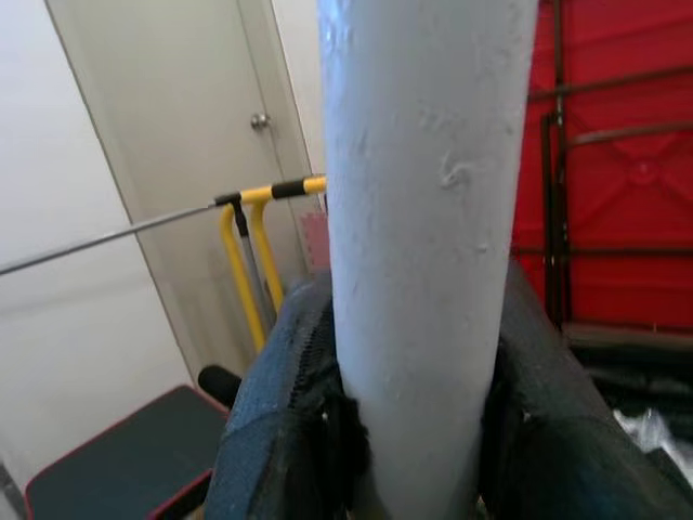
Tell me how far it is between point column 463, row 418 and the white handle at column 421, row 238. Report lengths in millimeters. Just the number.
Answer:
27
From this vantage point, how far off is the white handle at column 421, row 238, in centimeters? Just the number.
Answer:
5.5
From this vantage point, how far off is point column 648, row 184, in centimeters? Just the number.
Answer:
96.7
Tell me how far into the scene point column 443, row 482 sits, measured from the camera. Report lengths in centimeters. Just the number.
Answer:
6.4
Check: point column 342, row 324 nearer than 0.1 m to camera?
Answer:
Yes.
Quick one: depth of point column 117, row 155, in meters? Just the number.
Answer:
1.077
